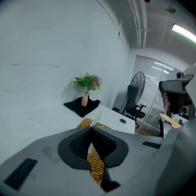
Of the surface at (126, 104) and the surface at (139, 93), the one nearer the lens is the surface at (139, 93).
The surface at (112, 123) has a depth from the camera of forty-one centimetres.
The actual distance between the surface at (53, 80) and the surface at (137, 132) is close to two hundred twenty centimetres.
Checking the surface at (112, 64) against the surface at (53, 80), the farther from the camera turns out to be the surface at (112, 64).
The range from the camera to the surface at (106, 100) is one hundred thirty-nine centimetres.
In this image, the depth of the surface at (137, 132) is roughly one hundred forty-four centimetres.
